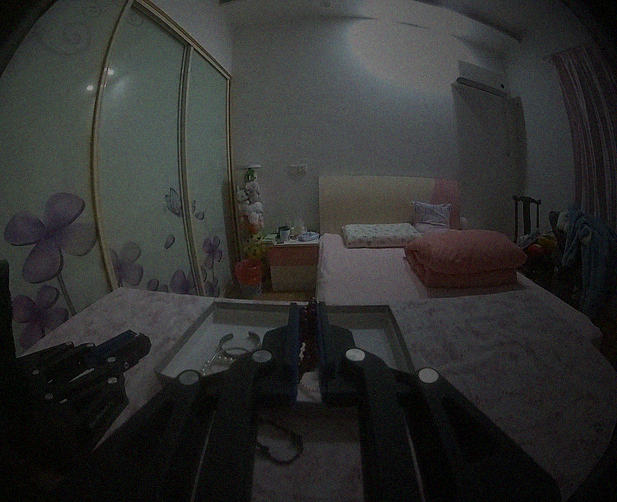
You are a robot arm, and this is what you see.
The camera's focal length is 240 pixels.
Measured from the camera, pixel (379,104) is 1.97 m away.
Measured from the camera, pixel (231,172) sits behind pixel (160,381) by 1.98 m.
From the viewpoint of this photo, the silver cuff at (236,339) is 0.36 m away.
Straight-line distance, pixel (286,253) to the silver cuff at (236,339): 1.74 m.
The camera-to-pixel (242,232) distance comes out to 2.30 m.
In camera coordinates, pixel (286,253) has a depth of 2.10 m.
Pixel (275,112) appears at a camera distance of 2.07 m.
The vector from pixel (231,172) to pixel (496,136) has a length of 3.07 m.
